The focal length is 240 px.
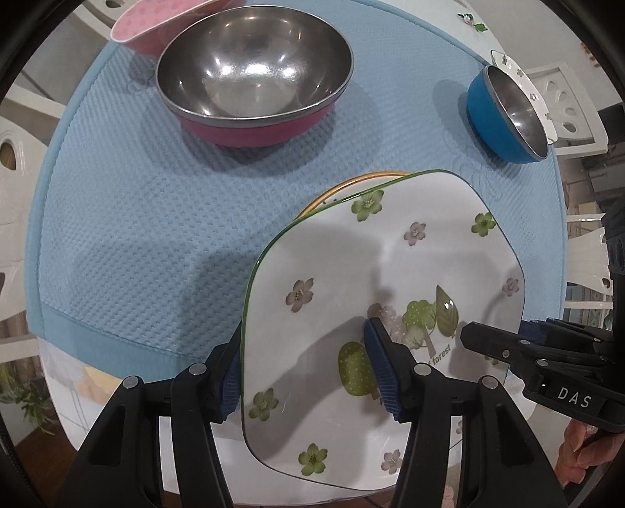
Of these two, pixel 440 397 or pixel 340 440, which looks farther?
pixel 340 440

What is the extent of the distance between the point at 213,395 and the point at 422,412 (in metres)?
0.078

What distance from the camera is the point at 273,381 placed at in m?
0.114

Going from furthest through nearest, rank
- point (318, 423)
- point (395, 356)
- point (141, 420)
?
point (318, 423), point (395, 356), point (141, 420)

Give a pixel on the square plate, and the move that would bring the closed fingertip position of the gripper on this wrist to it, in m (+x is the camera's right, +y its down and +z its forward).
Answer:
(390,273), offset (0.049, -0.027, 0.012)

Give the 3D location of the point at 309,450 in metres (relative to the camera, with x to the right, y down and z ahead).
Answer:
(-0.001, 0.114, 0.112)

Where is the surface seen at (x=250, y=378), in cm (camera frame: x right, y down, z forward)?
(-3.0, 5.7, 10.5)

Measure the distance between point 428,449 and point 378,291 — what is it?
3.99 inches

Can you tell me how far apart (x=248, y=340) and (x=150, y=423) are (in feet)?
0.198

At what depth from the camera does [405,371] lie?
0.088 meters

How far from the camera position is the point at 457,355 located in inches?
5.80

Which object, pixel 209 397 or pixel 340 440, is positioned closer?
pixel 209 397

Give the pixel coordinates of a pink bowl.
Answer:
(156, 23)

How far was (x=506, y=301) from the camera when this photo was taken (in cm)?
13.9

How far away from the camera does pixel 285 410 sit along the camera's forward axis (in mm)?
115

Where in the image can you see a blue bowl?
(504, 113)

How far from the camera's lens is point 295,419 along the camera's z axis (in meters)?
0.117

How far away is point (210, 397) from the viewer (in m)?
0.078

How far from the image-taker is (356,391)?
0.441 ft

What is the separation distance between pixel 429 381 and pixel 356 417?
3.01 inches

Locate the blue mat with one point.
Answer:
(156, 218)
